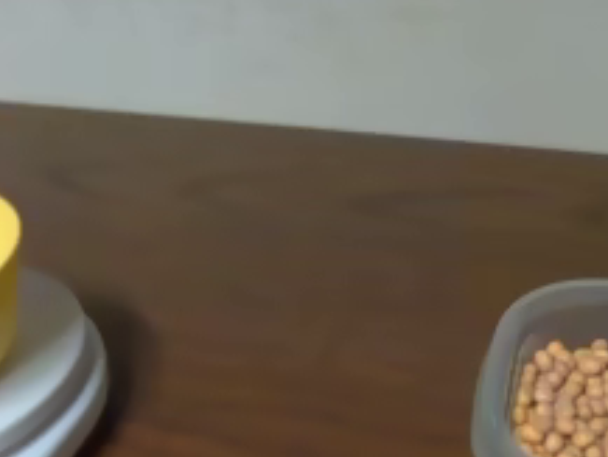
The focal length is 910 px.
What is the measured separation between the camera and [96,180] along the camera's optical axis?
59.1 cm

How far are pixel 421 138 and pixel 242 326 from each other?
24.5cm

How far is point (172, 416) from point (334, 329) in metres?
0.089

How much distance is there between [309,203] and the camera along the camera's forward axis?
55.0 cm

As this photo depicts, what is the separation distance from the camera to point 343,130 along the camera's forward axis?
2.114 ft

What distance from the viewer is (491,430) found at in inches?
10.05

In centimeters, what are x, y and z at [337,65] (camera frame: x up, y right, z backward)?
(10.9, 2.5, -62.3)

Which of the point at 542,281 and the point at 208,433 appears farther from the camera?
the point at 542,281

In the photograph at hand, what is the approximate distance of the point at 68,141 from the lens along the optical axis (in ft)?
2.123

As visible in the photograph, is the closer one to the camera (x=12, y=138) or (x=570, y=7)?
(x=570, y=7)

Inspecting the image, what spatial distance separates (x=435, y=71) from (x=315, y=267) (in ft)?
0.629

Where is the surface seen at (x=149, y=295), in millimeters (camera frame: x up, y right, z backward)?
(-34, -73, -467)

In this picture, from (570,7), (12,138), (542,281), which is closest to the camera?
(542,281)

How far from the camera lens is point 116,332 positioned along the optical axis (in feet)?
1.445

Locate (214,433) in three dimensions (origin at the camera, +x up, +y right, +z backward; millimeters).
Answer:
(-82, -34, -372)

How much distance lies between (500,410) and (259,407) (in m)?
0.145

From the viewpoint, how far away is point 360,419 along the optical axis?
373 mm

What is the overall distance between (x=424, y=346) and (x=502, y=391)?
144mm

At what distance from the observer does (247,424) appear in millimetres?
376

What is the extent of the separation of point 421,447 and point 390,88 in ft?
1.051

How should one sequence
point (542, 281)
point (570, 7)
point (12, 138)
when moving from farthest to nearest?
point (12, 138) → point (570, 7) → point (542, 281)

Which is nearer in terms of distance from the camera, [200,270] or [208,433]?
[208,433]

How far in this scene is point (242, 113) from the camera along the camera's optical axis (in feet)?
2.172
